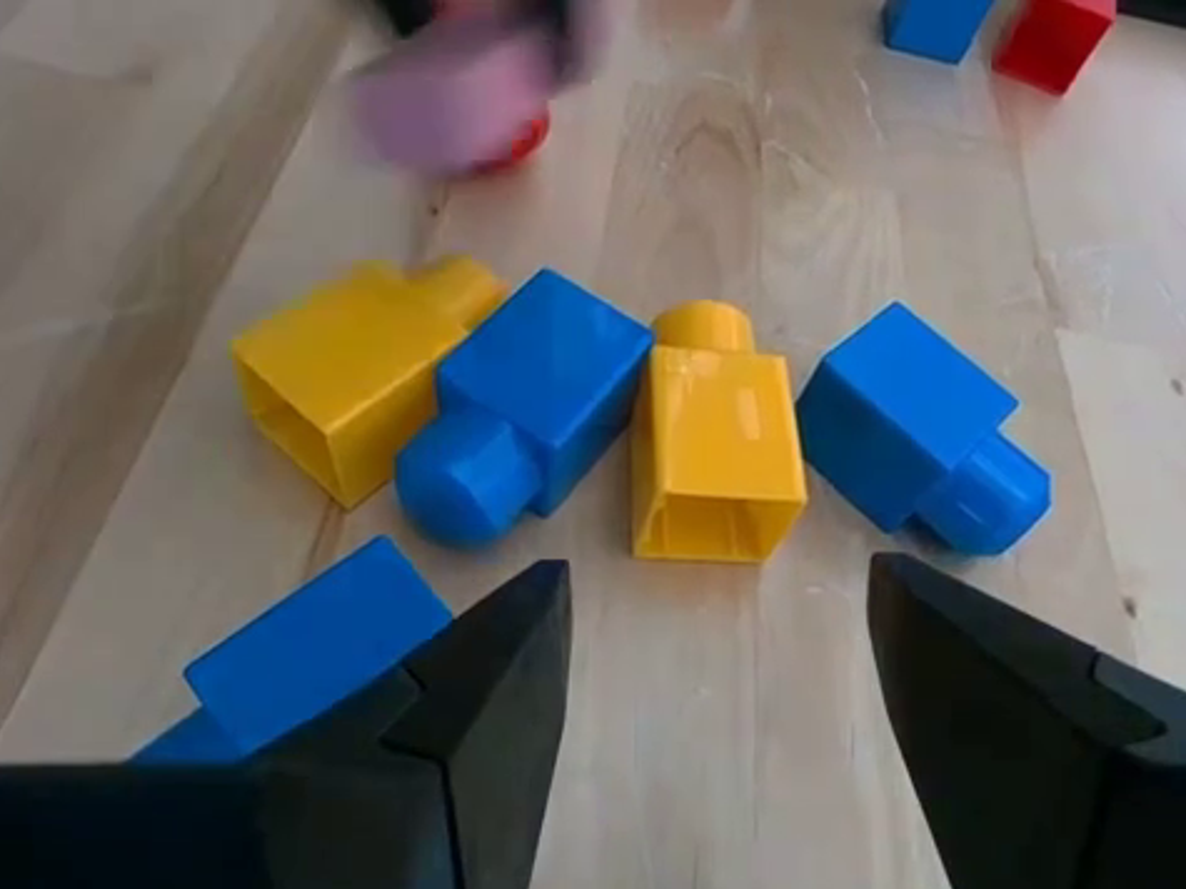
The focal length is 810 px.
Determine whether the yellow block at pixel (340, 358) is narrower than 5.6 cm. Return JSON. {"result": true}
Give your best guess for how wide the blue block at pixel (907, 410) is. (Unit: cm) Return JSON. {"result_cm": 5.9}
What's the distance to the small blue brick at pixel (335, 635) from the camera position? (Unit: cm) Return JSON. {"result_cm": 13.2}
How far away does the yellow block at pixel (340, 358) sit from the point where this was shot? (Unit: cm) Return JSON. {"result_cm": 16.1}
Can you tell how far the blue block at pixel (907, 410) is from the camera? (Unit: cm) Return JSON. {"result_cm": 17.8}
